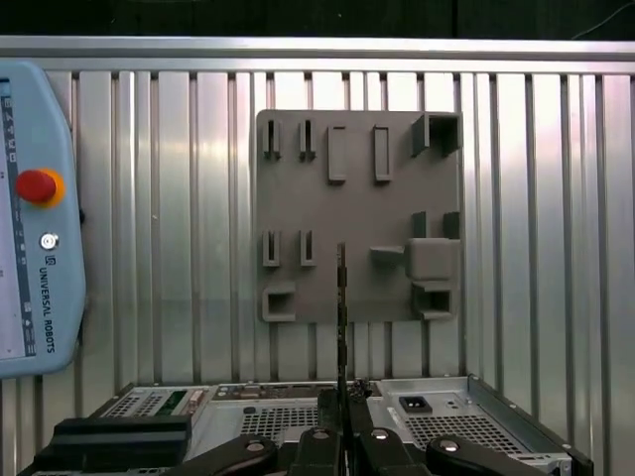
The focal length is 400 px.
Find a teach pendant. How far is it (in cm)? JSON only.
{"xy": [29, 248], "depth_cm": 36.3}
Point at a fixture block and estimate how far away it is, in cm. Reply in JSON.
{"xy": [357, 207], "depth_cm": 40.3}
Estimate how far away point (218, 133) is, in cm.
40.4
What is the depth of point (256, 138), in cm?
40.0
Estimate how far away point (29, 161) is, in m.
0.362
